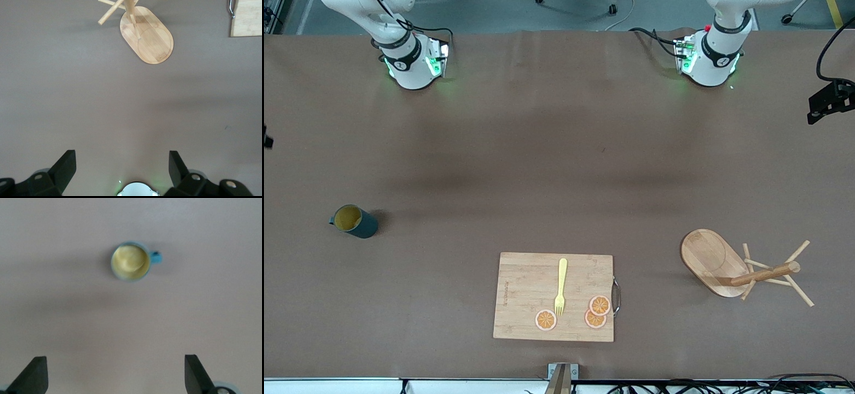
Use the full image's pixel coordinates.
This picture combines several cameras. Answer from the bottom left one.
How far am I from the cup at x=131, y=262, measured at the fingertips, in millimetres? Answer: 417 mm
